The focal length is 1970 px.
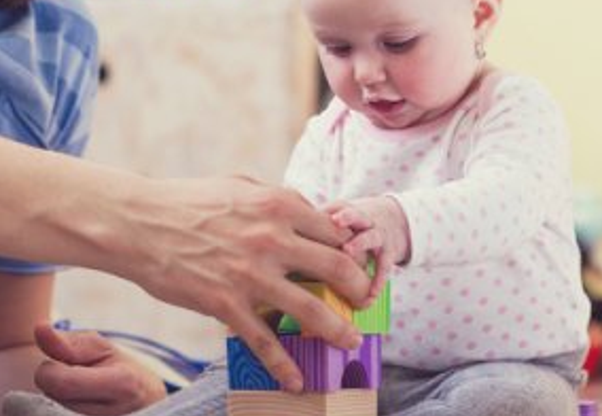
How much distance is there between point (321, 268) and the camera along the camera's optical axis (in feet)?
4.51

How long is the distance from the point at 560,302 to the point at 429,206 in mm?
198

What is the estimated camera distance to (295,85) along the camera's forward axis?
333 cm

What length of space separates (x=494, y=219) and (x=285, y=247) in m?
0.28

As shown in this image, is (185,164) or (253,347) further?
(185,164)

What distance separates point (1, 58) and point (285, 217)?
379 millimetres

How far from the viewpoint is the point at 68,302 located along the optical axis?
3261 millimetres

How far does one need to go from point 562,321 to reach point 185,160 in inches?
65.1

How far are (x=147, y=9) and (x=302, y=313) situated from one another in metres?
1.95

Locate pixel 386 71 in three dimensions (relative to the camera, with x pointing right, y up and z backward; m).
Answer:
(0.07, 0.12, -1.68)

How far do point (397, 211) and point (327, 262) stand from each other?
0.16 m

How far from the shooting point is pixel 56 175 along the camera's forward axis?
1339 millimetres

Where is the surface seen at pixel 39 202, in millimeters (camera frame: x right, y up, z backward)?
(-177, 3, -1327)

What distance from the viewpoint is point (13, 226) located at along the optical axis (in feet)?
4.36

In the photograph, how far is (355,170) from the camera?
174cm

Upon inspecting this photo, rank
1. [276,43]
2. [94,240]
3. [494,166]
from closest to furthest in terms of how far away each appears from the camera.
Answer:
[94,240]
[494,166]
[276,43]

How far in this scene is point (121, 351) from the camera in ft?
6.11

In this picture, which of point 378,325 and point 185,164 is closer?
point 378,325

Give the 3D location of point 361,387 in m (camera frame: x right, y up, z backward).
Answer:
(0.04, -0.13, -1.48)

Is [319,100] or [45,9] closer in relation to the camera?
[45,9]

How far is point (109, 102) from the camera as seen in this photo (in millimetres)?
3271

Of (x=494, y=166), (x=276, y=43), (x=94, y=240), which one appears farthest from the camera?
(x=276, y=43)

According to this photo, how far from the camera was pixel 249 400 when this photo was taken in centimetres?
145
